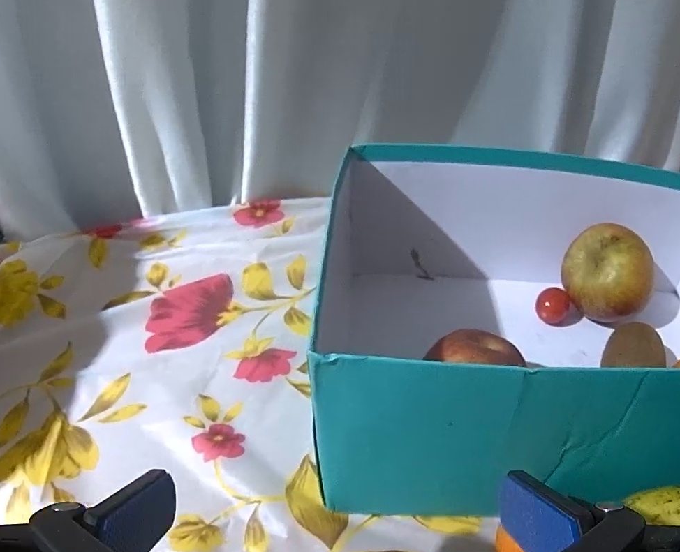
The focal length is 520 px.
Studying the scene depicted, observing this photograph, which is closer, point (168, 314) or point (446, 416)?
point (446, 416)

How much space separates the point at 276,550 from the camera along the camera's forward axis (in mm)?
223

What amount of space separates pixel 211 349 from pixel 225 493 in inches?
4.49

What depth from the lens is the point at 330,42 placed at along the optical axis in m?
0.399

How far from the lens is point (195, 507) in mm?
243

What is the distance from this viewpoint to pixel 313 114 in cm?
43.9

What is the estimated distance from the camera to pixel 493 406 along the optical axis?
0.599 ft

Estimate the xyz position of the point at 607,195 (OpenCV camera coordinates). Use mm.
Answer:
(193, -64, 343)

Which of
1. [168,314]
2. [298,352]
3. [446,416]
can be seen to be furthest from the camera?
[168,314]

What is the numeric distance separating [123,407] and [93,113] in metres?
0.277

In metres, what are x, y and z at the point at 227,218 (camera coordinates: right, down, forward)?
(-0.101, -0.053, 0.467)

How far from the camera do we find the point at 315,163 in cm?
47.2

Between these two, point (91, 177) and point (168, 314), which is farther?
point (91, 177)

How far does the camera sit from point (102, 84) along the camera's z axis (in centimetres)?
40.7

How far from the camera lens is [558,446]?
7.62 inches

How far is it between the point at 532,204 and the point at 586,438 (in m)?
0.207

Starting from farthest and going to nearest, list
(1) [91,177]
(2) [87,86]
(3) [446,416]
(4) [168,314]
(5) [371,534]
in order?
(1) [91,177] > (2) [87,86] > (4) [168,314] > (5) [371,534] > (3) [446,416]

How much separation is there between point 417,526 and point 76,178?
430mm

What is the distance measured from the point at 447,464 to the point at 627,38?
45.3cm

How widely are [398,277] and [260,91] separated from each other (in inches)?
7.34

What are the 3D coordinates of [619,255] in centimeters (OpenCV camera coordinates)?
(18.7, -1.9, 31.7)

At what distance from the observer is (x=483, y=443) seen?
19.6 cm

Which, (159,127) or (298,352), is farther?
(159,127)
